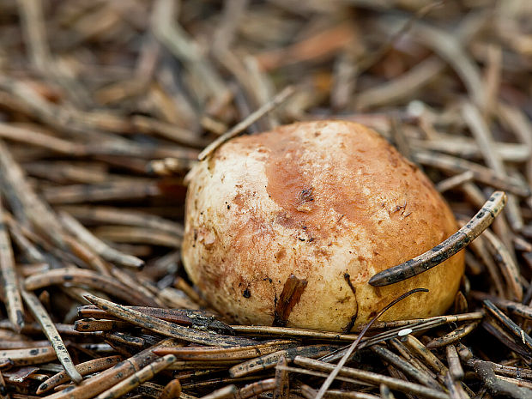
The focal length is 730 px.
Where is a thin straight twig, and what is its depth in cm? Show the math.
Pixel: (167, 326)
Edges: (85, 297), (253, 343)
Span in the image = sqrt((253 - 85)**2 + (343 - 297)**2) = 174 px
Actual span ~ 1.9 cm
Distance from the camera = focal length * actual span / span in the image = 730 * 1.9 / 174 = 8.0 cm
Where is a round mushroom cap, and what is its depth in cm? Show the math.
Pixel: (313, 229)
Edges: (187, 216), (462, 252)
Span in the image = sqrt((462 - 187)**2 + (252 - 216)**2) = 277 px
Actual span ~ 3.1 cm
Distance from the camera = focal length * actual span / span in the image = 730 * 3.1 / 277 = 8.2 cm
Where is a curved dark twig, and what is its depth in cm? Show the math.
Pixel: (444, 246)
Edges: (377, 286), (504, 203)
Span in the image = sqrt((504 - 377)**2 + (286 - 203)**2) = 152 px
Actual span ~ 1.7 cm
Distance from the camera = focal length * actual span / span in the image = 730 * 1.7 / 152 = 8.2 cm
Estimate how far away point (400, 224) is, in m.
0.081
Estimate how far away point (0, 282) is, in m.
0.091
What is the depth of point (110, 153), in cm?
10.7
